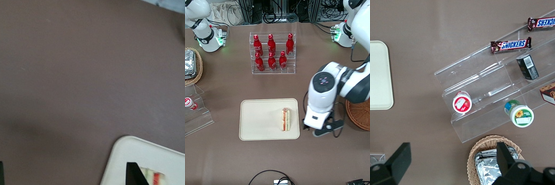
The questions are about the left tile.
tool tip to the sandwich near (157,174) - 30.0 cm
